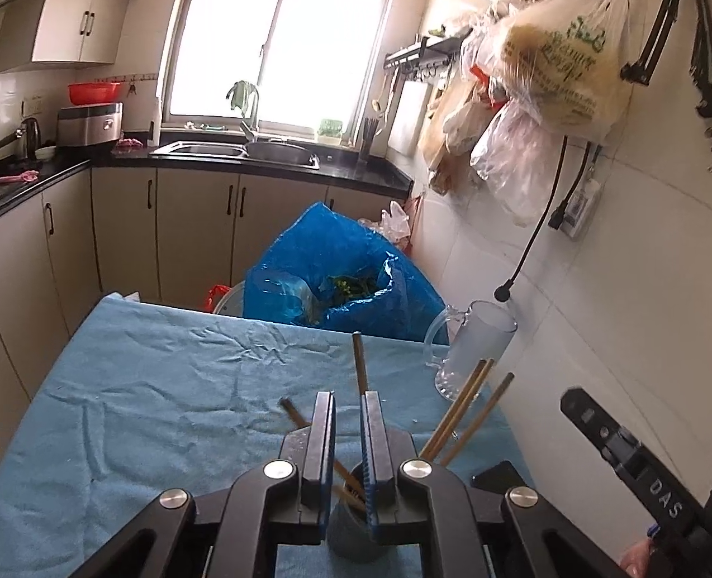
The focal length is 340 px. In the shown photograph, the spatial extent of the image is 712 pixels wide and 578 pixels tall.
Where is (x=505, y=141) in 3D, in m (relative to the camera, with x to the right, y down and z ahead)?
(0.293, -0.295, 0.586)

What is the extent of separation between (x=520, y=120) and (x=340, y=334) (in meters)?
0.54

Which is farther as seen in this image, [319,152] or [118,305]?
[319,152]

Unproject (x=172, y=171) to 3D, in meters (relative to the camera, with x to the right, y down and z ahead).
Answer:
(-0.757, -0.502, 1.225)

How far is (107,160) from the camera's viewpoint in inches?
44.75

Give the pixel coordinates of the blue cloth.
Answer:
(156, 387)

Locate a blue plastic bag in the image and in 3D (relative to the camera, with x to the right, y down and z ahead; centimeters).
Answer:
(341, 281), at (-3.7, -2.0, 86.8)

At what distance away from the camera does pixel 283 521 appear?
0.204ft

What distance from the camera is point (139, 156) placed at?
118.1 centimetres

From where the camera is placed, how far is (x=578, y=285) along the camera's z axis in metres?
0.52

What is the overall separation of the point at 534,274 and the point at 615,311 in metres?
0.22

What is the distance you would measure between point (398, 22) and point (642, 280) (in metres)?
1.82

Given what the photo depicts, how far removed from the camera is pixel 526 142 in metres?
0.59

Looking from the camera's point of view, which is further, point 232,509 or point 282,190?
point 282,190

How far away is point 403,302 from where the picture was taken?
700 millimetres

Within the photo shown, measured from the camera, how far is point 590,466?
40.4 cm

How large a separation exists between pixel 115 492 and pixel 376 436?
1.131ft

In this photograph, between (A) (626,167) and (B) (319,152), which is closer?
(A) (626,167)

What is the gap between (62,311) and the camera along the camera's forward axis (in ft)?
3.52
